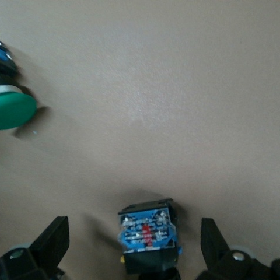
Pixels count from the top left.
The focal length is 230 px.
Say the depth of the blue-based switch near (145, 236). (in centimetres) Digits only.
13.6
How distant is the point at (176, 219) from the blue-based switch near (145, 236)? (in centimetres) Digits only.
2.7
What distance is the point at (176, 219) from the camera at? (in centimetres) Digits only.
15.2
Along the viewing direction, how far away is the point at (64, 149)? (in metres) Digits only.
0.178
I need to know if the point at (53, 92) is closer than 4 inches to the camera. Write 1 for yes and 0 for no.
0
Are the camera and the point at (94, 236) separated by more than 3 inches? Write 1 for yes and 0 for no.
1
